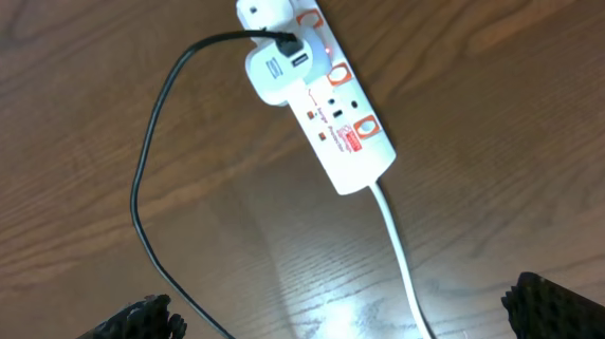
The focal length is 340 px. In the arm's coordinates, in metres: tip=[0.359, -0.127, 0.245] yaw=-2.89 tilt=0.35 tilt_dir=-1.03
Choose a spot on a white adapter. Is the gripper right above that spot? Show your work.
White adapter: pixel (303, 77)
Spot straight below the gripper: (354, 198)
Error right in the image ≈ -0.041 m
Error up in the image ≈ 0.109 m
Image right, in the arm's axes = (cos(yaw), sin(yaw)) = (cos(-2.89), sin(-2.89)) = (-0.969, -0.249)
Image up, in the arm's axes = (-sin(yaw), cos(yaw)) = (0.249, -0.969)
Move = error right × image right + error up × image up = -0.041 × (-0.969, -0.249) + 0.109 × (0.249, -0.969) = (0.067, -0.095) m
New position = tip + move = (0.359, -0.127) + (0.067, -0.095) = (0.426, -0.222) m
Distance to move = √(0.067² + (-0.095)²) = 0.116 m
Lined up (within 0.02 m)? 0.116 ≥ 0.02, so no
